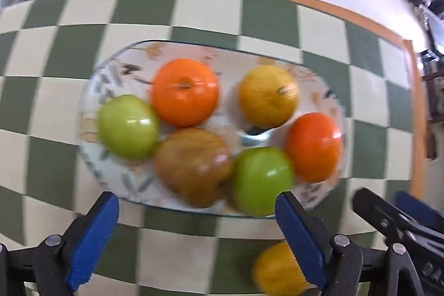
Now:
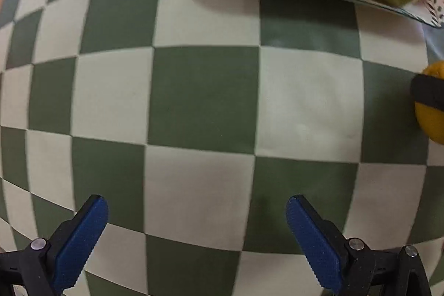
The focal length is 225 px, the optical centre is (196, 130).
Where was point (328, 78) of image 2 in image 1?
[185, 250]
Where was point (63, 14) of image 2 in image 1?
[8, 149]
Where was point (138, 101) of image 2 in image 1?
hidden
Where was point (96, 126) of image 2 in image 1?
hidden
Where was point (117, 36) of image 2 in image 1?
[49, 193]
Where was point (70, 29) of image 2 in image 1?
[15, 168]
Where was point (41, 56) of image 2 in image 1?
out of view
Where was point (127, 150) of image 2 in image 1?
hidden
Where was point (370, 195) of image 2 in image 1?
out of view
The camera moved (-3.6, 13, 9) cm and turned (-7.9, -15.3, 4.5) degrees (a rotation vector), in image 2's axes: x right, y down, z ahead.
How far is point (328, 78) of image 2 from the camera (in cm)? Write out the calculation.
Same point in image 1: (185, 250)
Lens distortion: too large to triangulate
Depth ≈ 13.3 cm
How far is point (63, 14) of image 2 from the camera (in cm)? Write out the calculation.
Same point in image 1: (8, 149)
Lens distortion: too large to triangulate
Depth ≈ 18.5 cm
